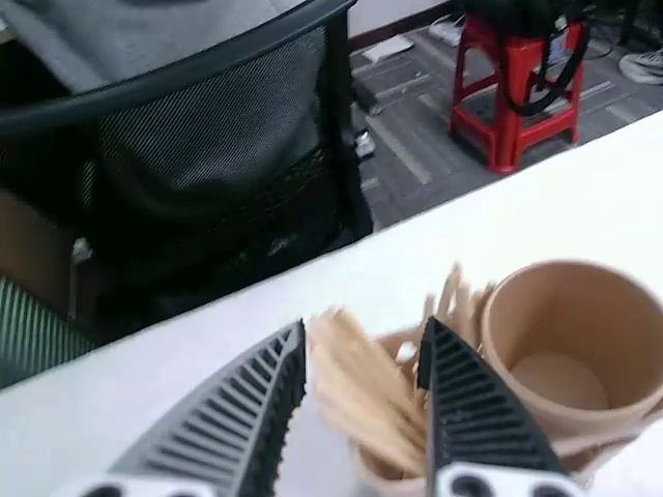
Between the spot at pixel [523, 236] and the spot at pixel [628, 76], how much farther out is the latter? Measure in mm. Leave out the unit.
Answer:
1307
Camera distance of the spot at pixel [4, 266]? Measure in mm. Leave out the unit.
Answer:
975
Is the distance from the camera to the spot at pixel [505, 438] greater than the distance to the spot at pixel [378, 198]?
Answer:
Nope.
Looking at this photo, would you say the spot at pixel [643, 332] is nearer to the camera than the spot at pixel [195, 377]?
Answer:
Yep.
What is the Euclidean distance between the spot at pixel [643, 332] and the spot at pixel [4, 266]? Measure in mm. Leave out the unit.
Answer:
1122
